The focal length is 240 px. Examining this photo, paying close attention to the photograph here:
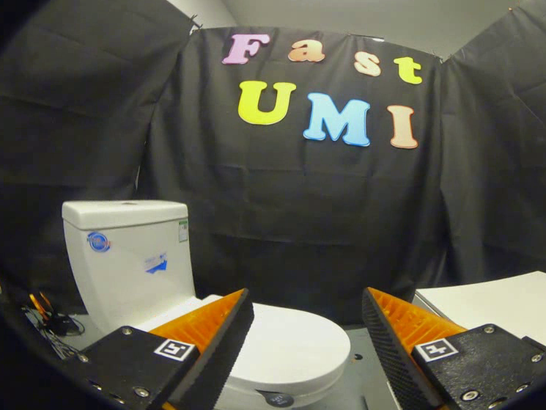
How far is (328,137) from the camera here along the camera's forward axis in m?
1.091

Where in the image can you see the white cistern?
(127, 259)

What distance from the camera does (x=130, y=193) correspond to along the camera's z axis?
1.157 metres

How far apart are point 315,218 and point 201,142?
724mm

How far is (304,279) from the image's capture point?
1.124 meters

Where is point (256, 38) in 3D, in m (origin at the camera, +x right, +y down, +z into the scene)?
(-0.165, -1.192, 1.171)

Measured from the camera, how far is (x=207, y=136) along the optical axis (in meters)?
1.169

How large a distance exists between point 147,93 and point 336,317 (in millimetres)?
1786

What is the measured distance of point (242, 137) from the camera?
114.3 cm

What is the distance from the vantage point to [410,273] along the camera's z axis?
1.042m

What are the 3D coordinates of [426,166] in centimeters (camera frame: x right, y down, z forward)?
(77.6, -21.9, 103.3)

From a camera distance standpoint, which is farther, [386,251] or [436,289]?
[386,251]

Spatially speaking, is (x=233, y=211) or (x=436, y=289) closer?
(x=436, y=289)

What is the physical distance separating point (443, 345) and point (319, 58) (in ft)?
4.894

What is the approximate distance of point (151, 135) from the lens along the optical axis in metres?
1.173

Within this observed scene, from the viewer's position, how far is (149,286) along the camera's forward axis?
521 mm

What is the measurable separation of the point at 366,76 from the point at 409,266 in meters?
1.205
